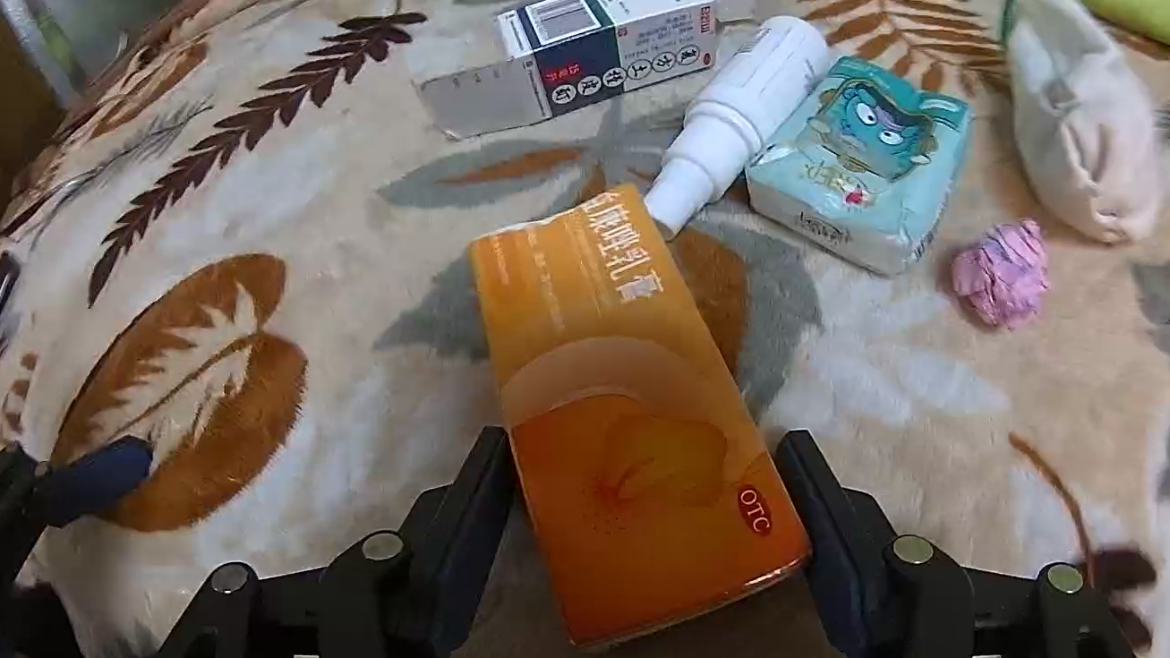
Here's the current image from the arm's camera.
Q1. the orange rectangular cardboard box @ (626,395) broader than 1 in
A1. Yes.

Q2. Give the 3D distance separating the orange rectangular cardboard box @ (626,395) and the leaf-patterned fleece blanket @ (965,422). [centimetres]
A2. About 8.6 cm.

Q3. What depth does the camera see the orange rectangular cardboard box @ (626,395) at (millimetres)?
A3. About 104 mm.

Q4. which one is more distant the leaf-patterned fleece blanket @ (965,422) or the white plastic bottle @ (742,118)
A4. The white plastic bottle.

